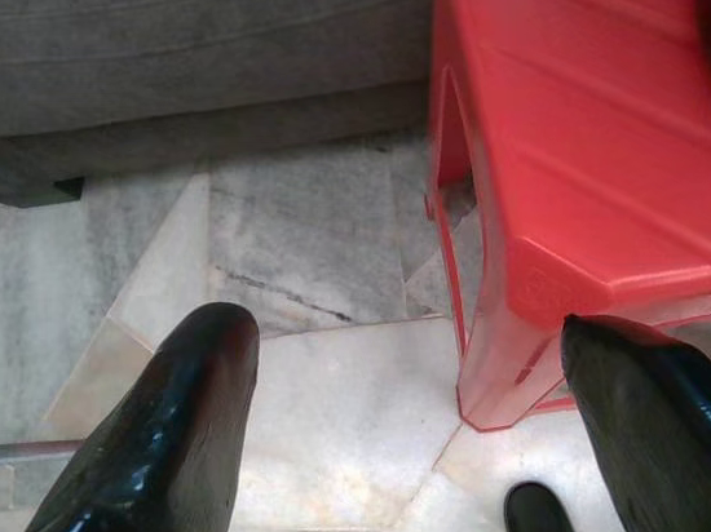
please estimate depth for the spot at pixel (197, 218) 82.7 cm
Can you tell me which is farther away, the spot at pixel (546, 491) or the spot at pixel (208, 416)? The spot at pixel (546, 491)
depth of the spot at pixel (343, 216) 77.2 cm
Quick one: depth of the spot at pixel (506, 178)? 24.6 cm
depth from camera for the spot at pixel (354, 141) 81.1 cm
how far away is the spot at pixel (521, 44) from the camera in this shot 26.9 cm
